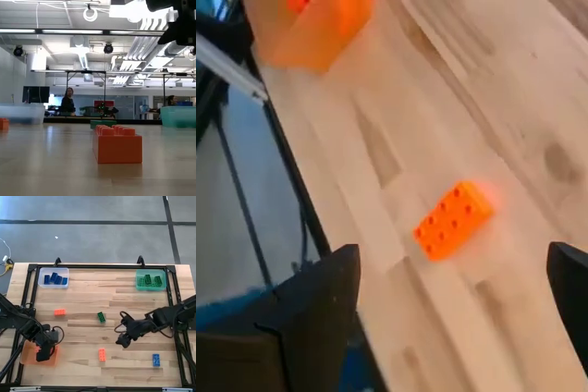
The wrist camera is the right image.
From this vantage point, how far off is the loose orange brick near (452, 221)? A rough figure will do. Roughly 11in.
